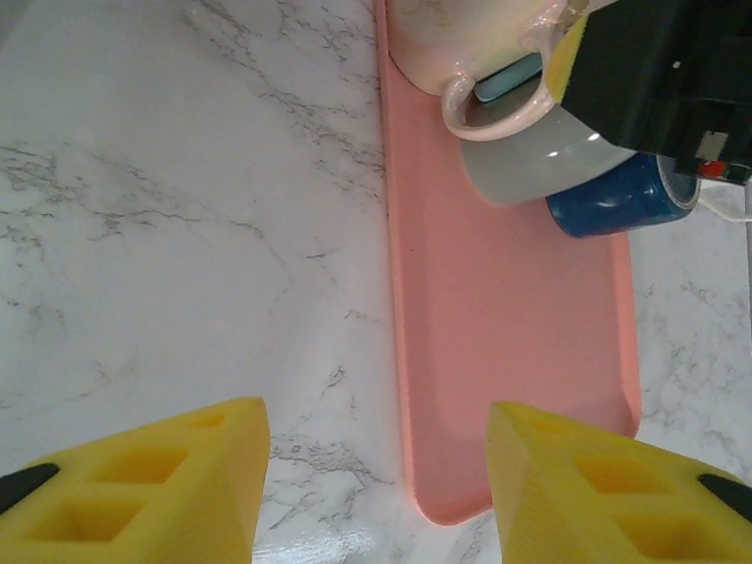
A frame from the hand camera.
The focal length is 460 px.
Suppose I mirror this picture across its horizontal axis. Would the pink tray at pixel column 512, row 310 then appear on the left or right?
Right

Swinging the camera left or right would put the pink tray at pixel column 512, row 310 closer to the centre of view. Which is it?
Right

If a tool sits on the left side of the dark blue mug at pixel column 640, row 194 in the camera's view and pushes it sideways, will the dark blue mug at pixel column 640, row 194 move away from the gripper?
Yes

